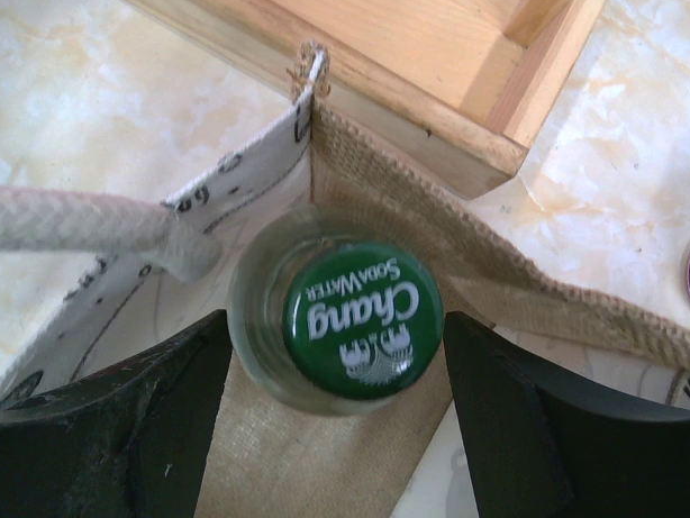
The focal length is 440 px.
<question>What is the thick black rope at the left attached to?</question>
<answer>The rope is whitish, not black; it's attached to the bag.</answer>
<question>Please verify whether the lens is less than 100 mm from pixel (397,264).</question>
<answer>yes</answer>
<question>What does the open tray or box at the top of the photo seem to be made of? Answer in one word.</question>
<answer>Wood</answer>
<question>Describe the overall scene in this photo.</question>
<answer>A bottle stands upright inside an open fabric bag, seen from above between two dark gripper fingers. A thick pale rope handle comes in from the left. Behind the bag, another open-topped item rests on a pale, marbled surface.</answer>
<question>What's the distance from my viewpoint to the green cap near (362,319) in millimeters? Tell me briefly.</question>
<answer>Roughly 70 mm.</answer>
<question>which is nearer, pixel (417,16) or pixel (615,412)
Tell me briefly.</question>
<answer>Closer: pixel (615,412)</answer>
<question>Where along the depth axis is pixel (291,66), counting from the camera in millimeters? Tell me briefly.</question>
<answer>Estimated at 208 mm.</answer>
